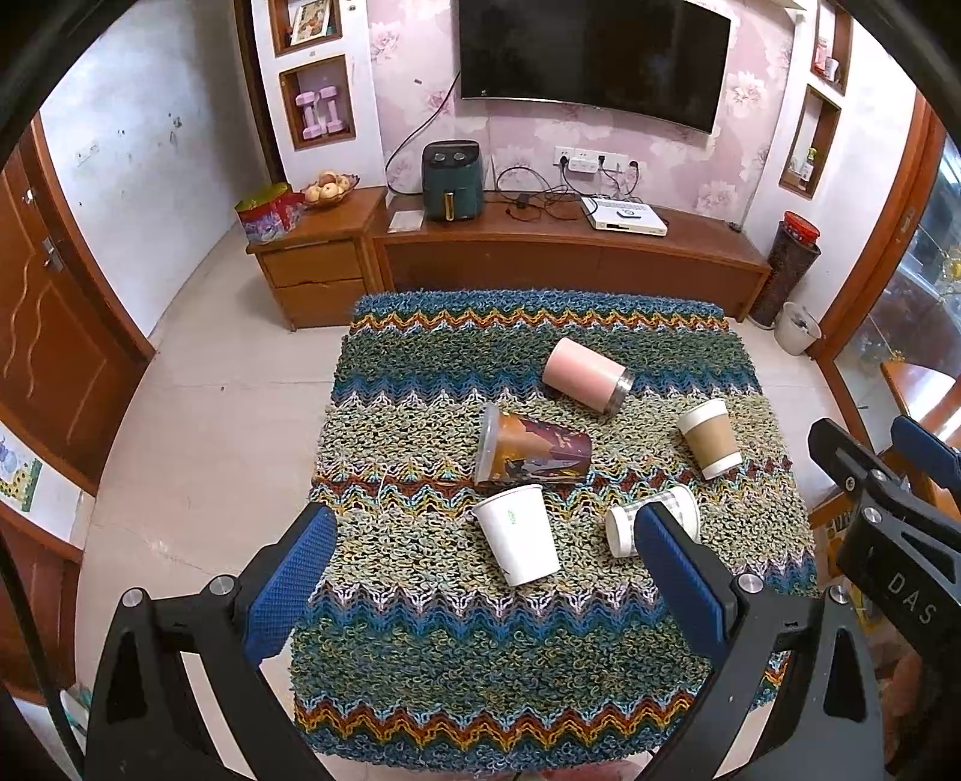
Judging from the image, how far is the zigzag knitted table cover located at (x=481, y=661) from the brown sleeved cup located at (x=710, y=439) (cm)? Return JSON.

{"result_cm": 34.9}

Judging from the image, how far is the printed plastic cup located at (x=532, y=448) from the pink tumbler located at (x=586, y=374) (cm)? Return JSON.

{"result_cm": 12.6}

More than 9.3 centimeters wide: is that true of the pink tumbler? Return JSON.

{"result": false}

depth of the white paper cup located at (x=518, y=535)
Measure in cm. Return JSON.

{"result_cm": 31.5}

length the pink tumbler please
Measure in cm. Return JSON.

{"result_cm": 10.3}

